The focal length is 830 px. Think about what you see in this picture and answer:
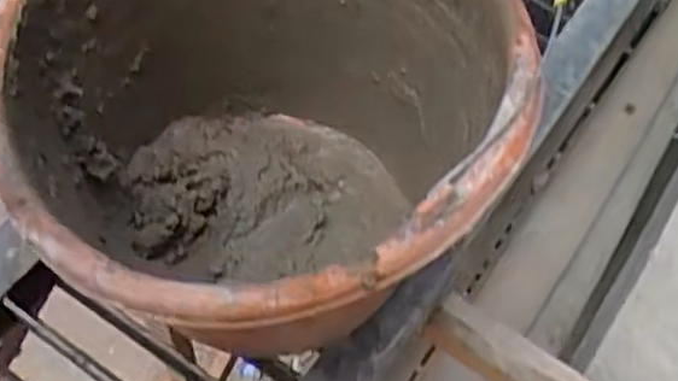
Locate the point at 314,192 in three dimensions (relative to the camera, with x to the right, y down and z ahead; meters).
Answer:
(-0.017, 0.001, 0.565)

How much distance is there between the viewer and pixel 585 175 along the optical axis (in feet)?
3.400

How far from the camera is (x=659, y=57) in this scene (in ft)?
3.618

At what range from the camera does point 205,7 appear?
0.567 meters

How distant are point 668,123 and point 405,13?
0.667m

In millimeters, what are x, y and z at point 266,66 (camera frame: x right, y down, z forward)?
(-53, -90, 604)

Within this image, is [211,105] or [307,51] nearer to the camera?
[307,51]

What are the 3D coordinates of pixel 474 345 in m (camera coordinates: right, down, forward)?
(0.103, 0.118, 0.633)

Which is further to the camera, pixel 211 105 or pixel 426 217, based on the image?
pixel 211 105

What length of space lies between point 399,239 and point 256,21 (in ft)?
0.864

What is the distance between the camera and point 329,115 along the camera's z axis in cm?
63.3

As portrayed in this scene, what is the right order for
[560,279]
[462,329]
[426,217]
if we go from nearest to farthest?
[426,217], [462,329], [560,279]

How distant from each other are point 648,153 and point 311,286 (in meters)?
0.791

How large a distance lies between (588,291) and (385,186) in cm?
43.7

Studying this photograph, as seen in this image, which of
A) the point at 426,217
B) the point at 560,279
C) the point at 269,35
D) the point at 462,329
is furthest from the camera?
the point at 560,279

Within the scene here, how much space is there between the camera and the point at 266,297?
0.339 meters

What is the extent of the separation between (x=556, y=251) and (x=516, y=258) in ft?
0.146

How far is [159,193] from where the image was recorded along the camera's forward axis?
0.537 meters

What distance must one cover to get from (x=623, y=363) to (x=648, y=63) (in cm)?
56.6

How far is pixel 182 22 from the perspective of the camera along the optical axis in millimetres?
596

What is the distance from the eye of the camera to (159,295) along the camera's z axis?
13.46 inches

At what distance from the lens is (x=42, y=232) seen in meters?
0.356

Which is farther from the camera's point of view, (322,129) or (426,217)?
(322,129)
